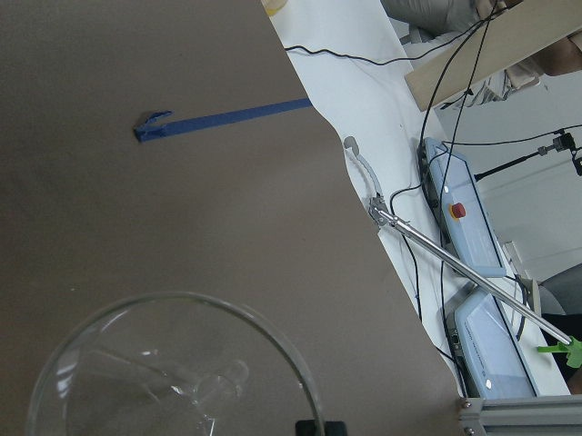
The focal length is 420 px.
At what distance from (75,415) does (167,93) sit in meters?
0.223

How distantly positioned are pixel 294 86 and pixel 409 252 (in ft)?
1.329

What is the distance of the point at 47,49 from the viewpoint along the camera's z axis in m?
0.260

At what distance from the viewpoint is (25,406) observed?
0.632 ft

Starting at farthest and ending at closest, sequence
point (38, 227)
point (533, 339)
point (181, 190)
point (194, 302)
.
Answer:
point (533, 339), point (181, 190), point (194, 302), point (38, 227)

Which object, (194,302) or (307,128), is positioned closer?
(194,302)

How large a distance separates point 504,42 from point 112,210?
92.5 cm

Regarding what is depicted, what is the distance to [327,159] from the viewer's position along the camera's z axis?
1.453ft

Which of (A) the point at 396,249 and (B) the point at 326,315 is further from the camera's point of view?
(A) the point at 396,249

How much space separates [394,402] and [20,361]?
309 millimetres

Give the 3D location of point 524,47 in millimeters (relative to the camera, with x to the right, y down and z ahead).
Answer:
(482, -357, 869)

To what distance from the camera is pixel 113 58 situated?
0.963 ft

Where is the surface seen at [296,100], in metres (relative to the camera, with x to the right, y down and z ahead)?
(0.005, -0.124, 0.439)

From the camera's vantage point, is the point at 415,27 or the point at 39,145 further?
the point at 415,27

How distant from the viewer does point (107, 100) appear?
279 millimetres

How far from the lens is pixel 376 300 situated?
0.420 m

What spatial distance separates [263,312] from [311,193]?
13.8cm

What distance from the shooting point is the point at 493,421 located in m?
0.430

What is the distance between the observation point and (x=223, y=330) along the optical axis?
280 millimetres

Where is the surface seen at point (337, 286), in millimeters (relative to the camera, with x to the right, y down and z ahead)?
(43, 61, 385)

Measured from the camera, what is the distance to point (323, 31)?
2.609ft

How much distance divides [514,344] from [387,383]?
0.590 m

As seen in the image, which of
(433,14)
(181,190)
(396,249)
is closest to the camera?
(181,190)
